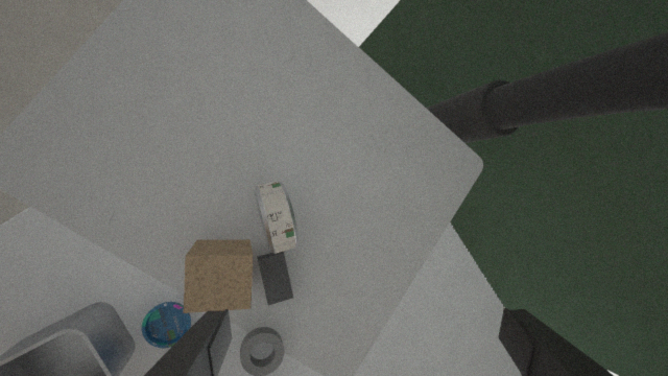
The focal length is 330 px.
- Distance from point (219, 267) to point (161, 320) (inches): 5.7
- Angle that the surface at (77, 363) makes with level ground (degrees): 0
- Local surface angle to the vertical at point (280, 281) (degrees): 90
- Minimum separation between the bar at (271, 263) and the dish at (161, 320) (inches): 3.7
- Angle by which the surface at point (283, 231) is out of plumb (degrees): 72
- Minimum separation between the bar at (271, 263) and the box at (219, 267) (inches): 0.4
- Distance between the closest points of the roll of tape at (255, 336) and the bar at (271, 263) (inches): 1.4
